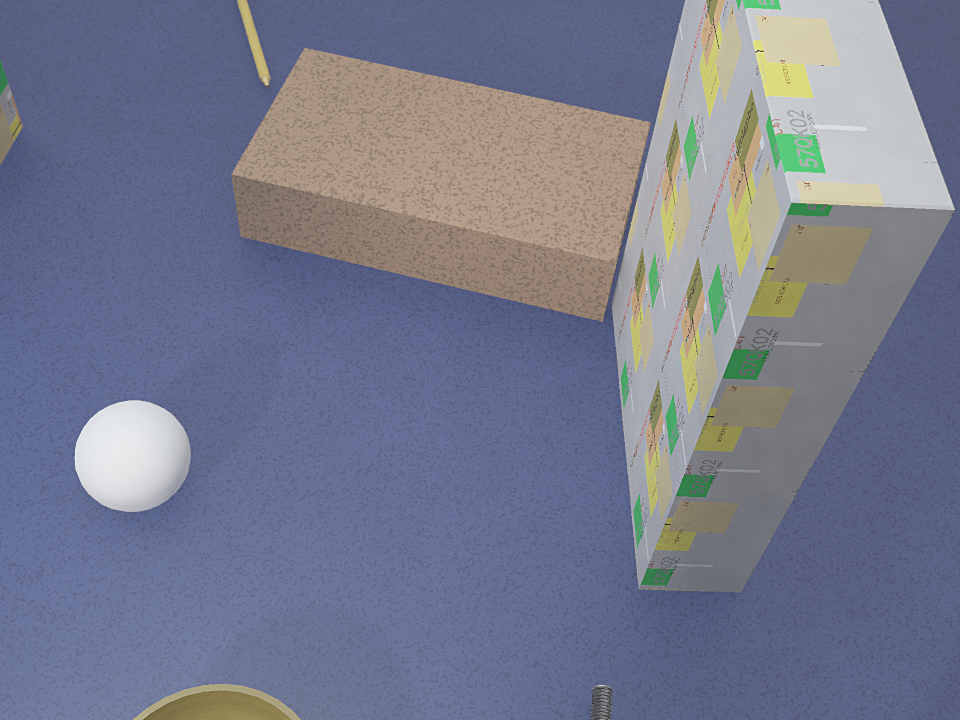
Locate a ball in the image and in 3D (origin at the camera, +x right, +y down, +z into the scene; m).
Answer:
(132, 456), at (-0.170, 0.047, 0.544)

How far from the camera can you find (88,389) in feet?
2.06

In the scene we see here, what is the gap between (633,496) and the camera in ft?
1.96

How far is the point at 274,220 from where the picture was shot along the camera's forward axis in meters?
0.69

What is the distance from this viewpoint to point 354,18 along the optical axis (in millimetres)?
852

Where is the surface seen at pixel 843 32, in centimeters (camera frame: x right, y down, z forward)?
(13.4, -12.1, 41.1)

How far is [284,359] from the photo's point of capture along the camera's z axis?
0.65 metres

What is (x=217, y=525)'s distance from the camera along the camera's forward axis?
0.58 metres

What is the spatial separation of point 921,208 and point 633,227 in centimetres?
27.7

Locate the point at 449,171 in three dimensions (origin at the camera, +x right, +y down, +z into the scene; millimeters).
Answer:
(-18, -114, 676)

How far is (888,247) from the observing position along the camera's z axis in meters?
0.37

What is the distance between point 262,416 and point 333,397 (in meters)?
0.04

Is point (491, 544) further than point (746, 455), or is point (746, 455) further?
point (491, 544)

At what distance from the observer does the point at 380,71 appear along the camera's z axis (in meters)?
0.73

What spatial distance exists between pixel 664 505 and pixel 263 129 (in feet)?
1.14

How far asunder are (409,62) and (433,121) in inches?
5.57

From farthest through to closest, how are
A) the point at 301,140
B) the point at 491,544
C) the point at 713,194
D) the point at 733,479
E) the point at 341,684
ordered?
the point at 301,140 → the point at 491,544 → the point at 341,684 → the point at 733,479 → the point at 713,194

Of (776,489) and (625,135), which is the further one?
(625,135)
